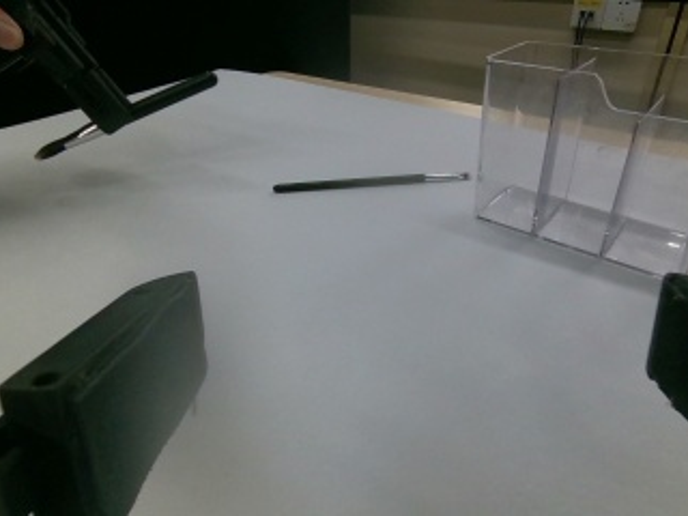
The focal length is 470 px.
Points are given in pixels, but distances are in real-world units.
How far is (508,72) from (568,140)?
49mm

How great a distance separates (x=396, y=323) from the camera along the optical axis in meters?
0.23

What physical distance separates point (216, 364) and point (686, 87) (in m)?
0.28

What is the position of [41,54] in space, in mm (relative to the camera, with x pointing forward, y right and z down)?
(311, -190, -129)

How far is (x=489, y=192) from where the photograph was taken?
288 mm

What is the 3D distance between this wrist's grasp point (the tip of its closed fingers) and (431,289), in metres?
0.14

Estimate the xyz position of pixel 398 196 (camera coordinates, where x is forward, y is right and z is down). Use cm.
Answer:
(33.7, 4.0, -4.5)

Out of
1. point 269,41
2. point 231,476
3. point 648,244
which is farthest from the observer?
point 269,41

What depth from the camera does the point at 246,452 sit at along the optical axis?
180mm

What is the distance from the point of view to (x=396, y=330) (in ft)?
0.74

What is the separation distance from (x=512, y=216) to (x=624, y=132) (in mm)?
83

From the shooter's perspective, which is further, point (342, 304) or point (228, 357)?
point (342, 304)

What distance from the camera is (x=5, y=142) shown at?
1.586 ft

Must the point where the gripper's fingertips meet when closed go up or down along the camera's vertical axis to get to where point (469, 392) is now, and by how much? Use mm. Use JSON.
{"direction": "down", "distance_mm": 50}

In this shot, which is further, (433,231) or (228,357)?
(433,231)

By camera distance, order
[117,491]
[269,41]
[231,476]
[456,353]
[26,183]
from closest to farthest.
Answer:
[117,491], [231,476], [456,353], [26,183], [269,41]

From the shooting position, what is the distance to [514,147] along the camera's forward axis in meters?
0.26

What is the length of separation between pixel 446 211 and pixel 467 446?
7.00 inches

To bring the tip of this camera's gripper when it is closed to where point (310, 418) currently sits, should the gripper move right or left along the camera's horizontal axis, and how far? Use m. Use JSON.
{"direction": "left", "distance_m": 0.032}

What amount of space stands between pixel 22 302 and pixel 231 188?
0.507ft

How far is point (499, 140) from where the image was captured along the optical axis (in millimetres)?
265

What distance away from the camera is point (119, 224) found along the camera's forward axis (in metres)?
0.33

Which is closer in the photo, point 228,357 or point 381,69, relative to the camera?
point 228,357

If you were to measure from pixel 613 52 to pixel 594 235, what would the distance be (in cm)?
10.6

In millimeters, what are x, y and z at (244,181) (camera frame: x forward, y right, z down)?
(374, -77, -60)

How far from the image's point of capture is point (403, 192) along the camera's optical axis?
343 mm

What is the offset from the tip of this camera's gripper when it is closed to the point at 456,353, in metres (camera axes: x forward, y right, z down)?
(0.099, 0.033, 0.037)
